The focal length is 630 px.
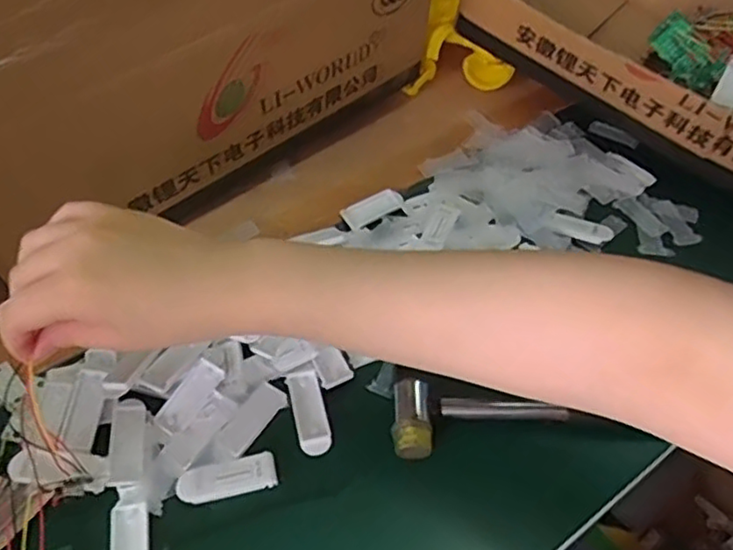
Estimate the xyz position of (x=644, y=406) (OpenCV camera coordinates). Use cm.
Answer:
(13.1, 6.2, 30.2)

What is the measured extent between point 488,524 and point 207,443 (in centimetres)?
17.5

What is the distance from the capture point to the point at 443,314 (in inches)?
11.92

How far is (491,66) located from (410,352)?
419mm

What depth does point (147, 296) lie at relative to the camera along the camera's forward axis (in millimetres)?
297

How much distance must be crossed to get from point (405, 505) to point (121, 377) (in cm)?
19.3

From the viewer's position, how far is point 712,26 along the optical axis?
57.6cm

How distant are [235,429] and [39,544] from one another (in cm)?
12.0

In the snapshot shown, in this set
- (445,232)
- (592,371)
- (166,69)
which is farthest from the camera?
(445,232)

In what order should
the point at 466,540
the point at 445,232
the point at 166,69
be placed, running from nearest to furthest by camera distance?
the point at 466,540, the point at 166,69, the point at 445,232

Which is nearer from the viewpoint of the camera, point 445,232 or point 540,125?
point 445,232

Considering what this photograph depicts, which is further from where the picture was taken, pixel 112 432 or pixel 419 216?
pixel 419 216

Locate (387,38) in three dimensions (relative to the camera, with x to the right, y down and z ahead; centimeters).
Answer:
(1.8, -20.3, 54.3)

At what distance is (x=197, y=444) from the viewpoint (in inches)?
15.40

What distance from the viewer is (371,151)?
59.6cm

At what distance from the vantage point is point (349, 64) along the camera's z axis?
52.9cm

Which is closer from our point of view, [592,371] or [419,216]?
[592,371]

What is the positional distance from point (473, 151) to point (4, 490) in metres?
0.445

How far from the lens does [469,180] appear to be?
0.551 metres

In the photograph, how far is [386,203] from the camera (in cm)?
53.6

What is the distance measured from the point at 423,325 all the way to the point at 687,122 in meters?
0.350

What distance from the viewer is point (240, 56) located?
0.446 m

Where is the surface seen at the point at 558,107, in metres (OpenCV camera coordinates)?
(0.186, -0.162, 0.615)
